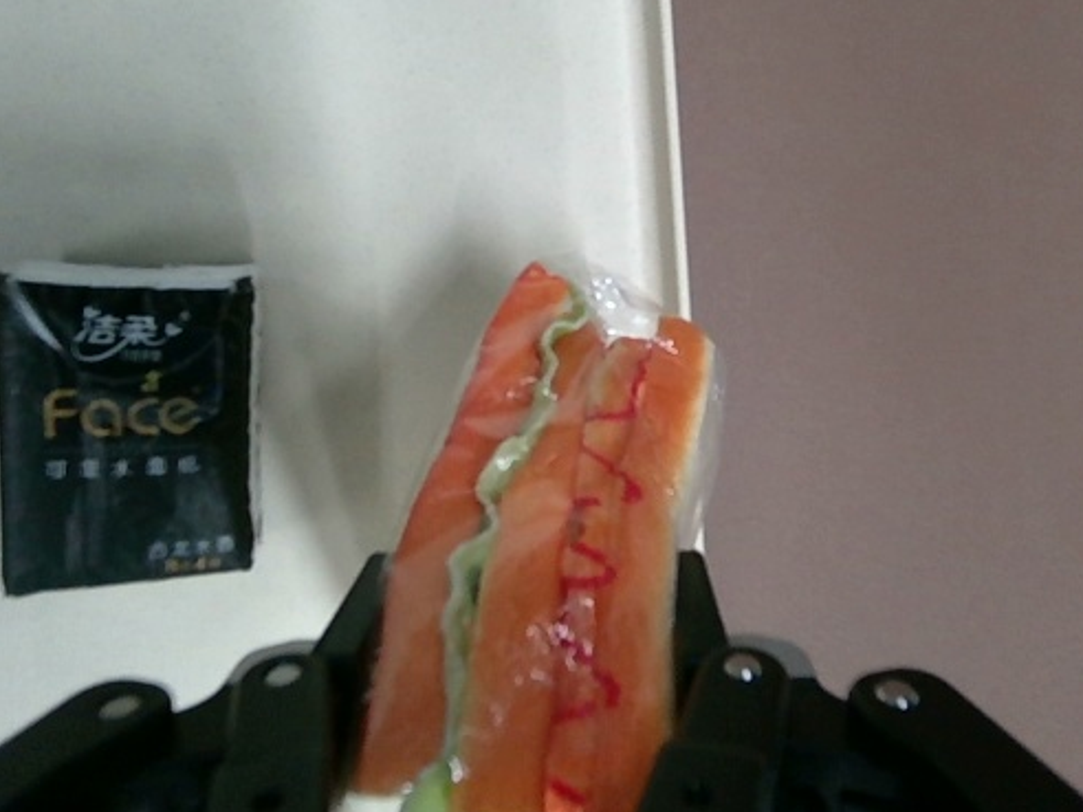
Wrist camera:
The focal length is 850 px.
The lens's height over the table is 24.1 cm.
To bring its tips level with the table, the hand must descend 9.5 cm.
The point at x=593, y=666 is 12.4 cm above the table.
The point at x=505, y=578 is 10.9 cm above the table.
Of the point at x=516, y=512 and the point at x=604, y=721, the point at x=516, y=512 is lower.
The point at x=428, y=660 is 11.4 cm above the table.
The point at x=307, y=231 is 0.0 cm above the table.
